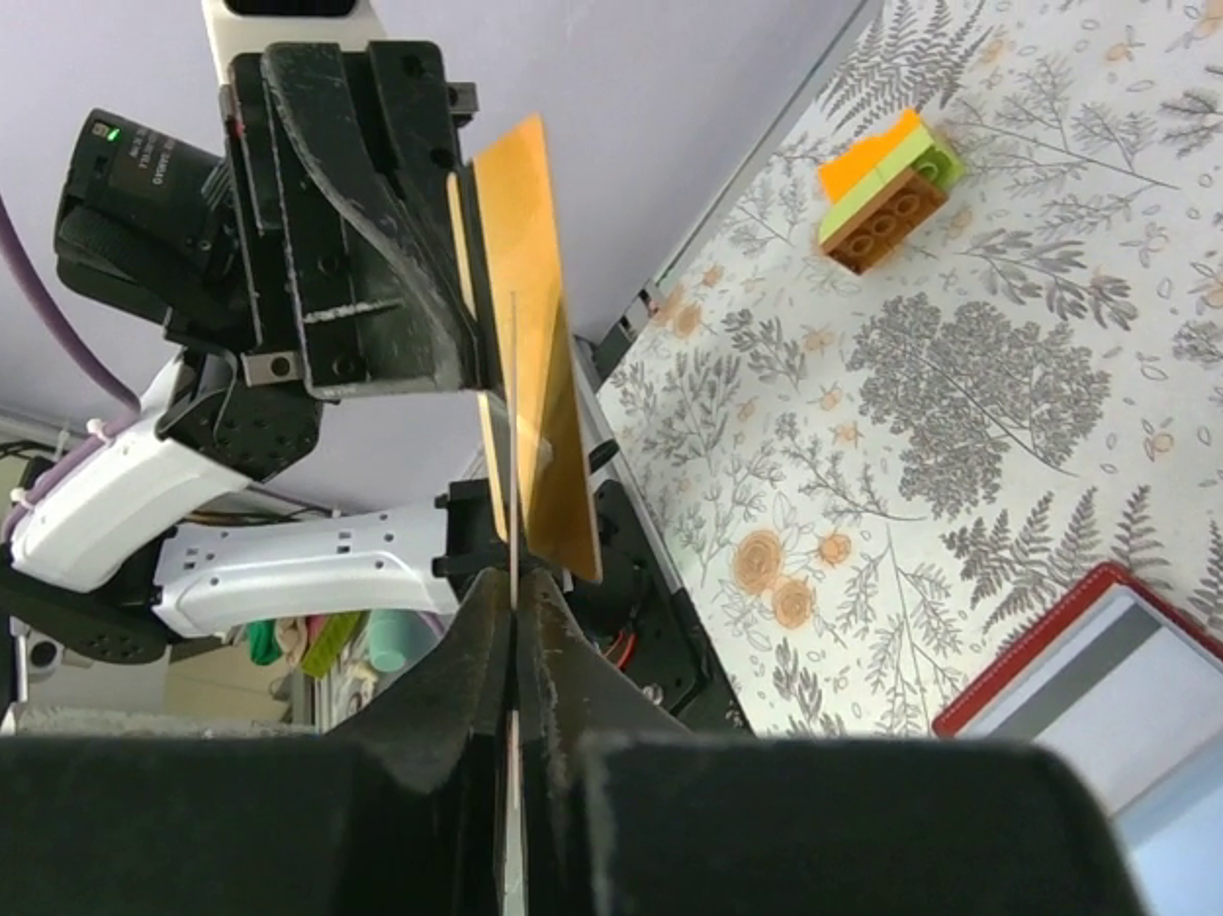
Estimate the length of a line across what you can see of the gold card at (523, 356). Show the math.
Physical size ≈ 8.0 cm
Opposite edges: (495, 143), (550, 560)
Size in pixels = √((550 − 495)² + (560 − 143)²) = 421 px
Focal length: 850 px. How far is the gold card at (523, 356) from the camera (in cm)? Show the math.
Distance from the camera = focal length × physical size ÷ size in pixels = 850 × 8.0 ÷ 421 = 16.2 cm
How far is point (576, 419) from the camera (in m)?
0.155
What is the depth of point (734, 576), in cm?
52.3
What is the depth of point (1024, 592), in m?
0.369
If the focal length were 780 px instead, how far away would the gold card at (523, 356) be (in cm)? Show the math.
Distance from the camera = focal length × physical size ÷ size in pixels = 780 × 8.0 ÷ 421 = 14.8 cm
